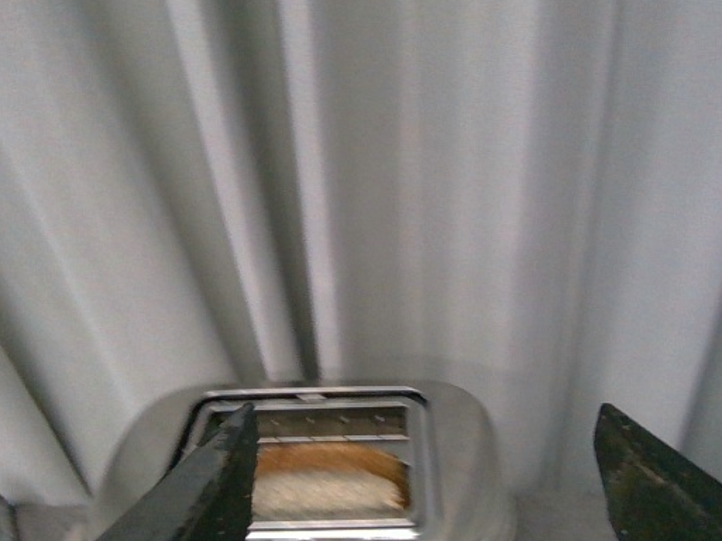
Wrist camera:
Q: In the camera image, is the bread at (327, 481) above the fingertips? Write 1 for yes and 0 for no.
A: 0
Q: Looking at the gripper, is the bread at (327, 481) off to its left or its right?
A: Left
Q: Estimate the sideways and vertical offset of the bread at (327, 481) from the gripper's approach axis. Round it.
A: Left 3 centimeters, down 17 centimeters
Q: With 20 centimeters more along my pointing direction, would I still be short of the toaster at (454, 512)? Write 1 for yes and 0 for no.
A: 0
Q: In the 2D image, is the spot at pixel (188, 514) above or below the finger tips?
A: Below
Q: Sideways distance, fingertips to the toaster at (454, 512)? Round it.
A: Right 4 centimeters
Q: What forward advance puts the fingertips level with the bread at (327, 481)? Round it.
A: 14 centimeters
